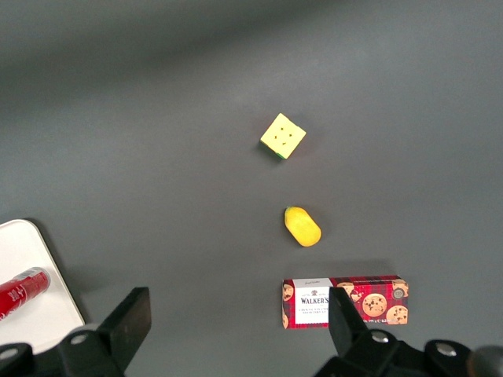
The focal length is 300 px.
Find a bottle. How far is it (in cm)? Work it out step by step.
Position in the image: (30, 283)
Edges: (12, 279), (27, 301)
Apparent size = sqrt((27 - 12)^2 + (301 - 279)^2) = 27 px
Real size ≈ 4.7 cm
Depth = focal length * real size / apparent size = 300 * 4.7 / 27 = 52.2 cm
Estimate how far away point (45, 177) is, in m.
0.563
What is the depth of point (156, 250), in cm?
58.9
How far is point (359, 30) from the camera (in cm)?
55.0
